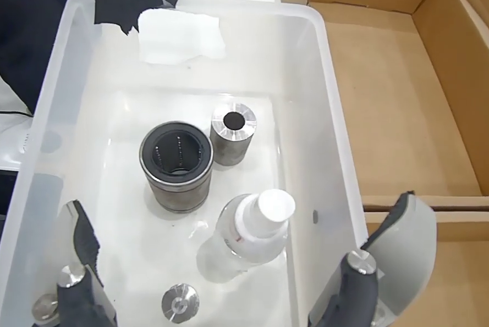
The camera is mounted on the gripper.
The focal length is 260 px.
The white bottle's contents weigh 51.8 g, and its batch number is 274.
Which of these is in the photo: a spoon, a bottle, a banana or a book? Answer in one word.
Bottle

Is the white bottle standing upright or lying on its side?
The white bottle is standing upright.

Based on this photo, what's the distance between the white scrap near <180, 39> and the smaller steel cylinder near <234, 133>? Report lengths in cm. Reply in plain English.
Measured in 3D, the distance from the white scrap near <180, 39> to the smaller steel cylinder near <234, 133> is 9.5 centimetres.

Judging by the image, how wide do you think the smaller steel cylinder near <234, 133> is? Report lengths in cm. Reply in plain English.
The width of the smaller steel cylinder near <234, 133> is 3.5 centimetres.

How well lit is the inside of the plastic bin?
It is brightly and fairly evenly lit.

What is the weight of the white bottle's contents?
51.8 g

